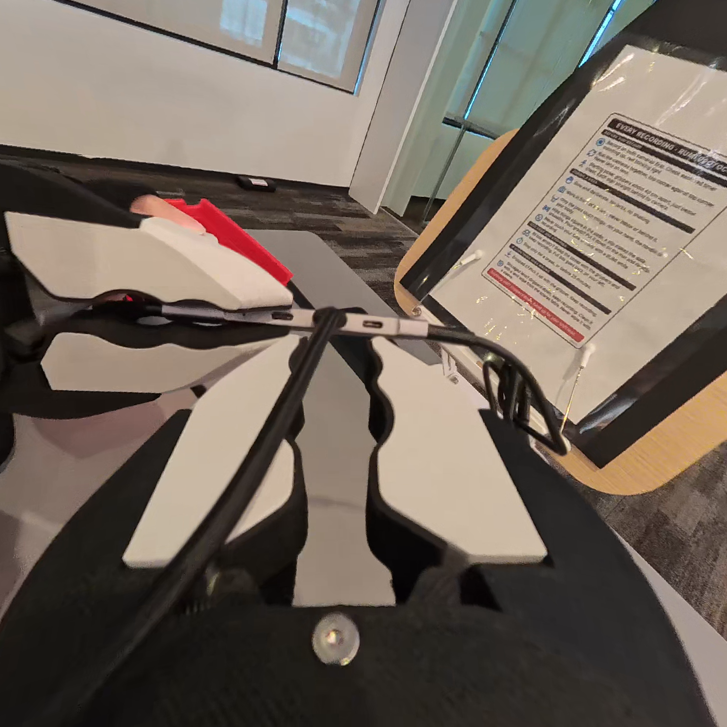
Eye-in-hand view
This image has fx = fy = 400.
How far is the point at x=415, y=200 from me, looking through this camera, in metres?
4.218 m
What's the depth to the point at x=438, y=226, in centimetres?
47.6 cm
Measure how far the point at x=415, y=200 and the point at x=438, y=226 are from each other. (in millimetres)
4081 mm
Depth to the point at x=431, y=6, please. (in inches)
108.2 in
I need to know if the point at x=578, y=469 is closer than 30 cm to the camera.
no
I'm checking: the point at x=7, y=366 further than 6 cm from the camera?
yes
